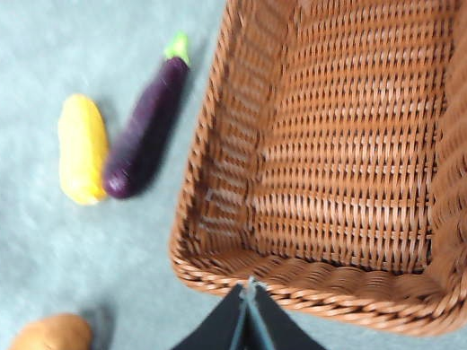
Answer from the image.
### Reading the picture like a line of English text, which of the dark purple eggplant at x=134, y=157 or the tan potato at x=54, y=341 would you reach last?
the dark purple eggplant

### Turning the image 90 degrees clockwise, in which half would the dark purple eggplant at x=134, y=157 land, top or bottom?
top

